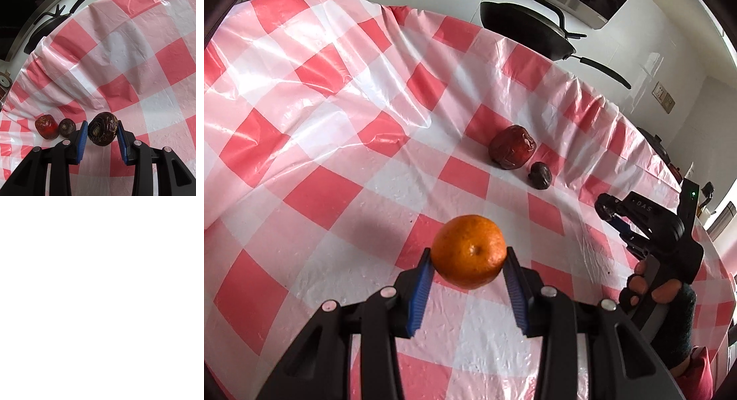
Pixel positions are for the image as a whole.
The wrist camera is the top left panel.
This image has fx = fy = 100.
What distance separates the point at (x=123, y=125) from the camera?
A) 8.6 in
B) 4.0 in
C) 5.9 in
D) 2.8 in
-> C)
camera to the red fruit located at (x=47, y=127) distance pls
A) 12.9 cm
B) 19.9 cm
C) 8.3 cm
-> B)
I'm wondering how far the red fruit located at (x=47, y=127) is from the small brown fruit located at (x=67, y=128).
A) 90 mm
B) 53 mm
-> B)
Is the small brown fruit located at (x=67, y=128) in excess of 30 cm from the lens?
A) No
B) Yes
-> A)
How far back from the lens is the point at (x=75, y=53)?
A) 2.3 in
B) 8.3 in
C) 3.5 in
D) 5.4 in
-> D)
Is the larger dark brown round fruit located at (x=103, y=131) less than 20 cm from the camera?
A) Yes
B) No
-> A)
